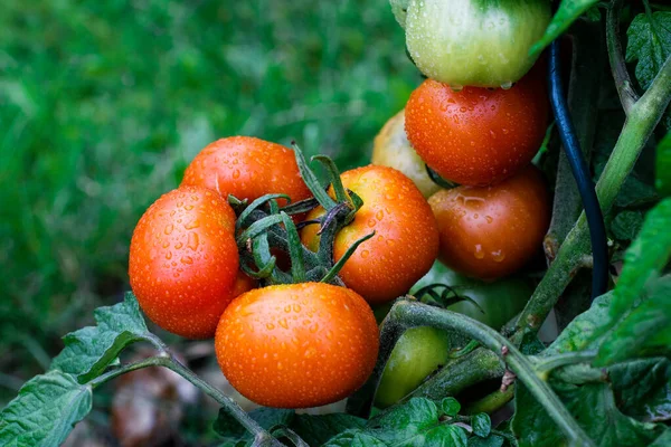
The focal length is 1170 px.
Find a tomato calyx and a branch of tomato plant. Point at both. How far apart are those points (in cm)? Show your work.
Tomato calyx: pixel (283, 236), depth ≈ 47.3 cm
Branch of tomato plant: pixel (582, 125), depth ≈ 51.5 cm
Difference in the image plane ≈ 13.8 cm
Depth difference = 51.5 - 47.3 = 4.2 cm
Straight-line distance = √(difference in the image plane² + depth difference²) = √(13.8² + 4.2²) = 14.4 cm
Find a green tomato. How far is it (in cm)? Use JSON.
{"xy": [482, 294], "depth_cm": 55.3}
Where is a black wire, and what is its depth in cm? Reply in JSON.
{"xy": [579, 176], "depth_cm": 46.1}
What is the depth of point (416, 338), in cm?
50.3
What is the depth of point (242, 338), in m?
0.436
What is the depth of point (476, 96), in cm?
48.3
